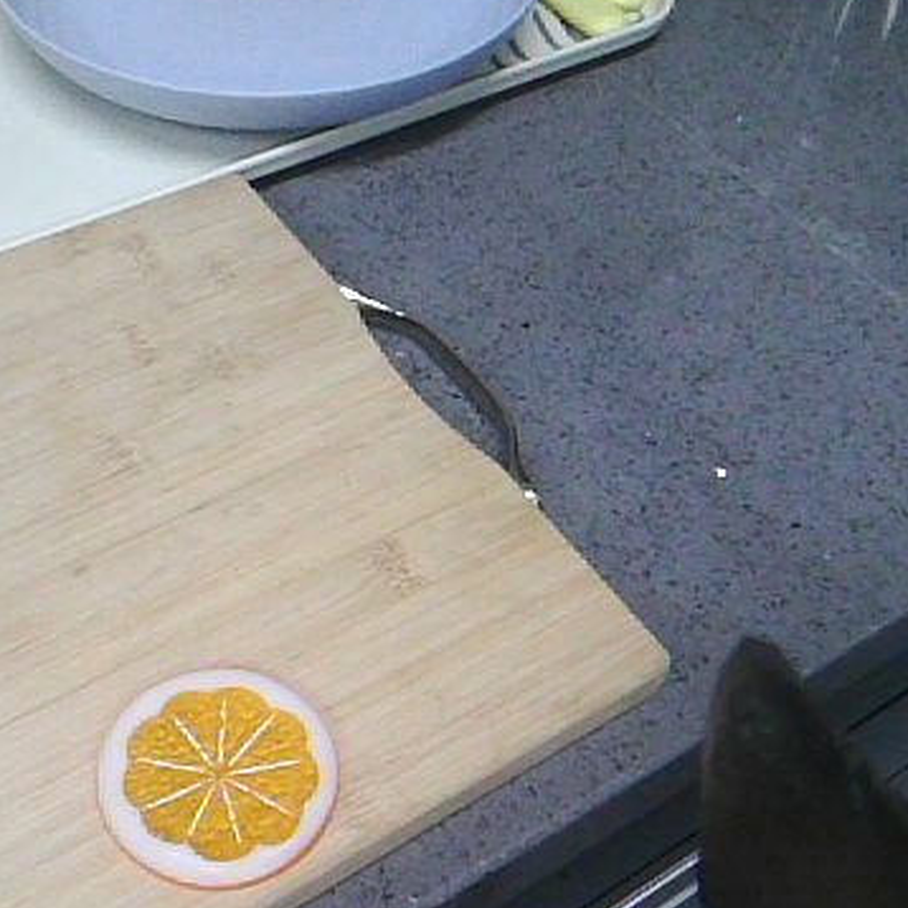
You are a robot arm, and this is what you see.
To fit around the orange slice at x=221, y=759, the fingers should spread 2 inches.
Depth comparison of the orange slice at x=221, y=759 and the plate at x=209, y=44: the farther is the plate.
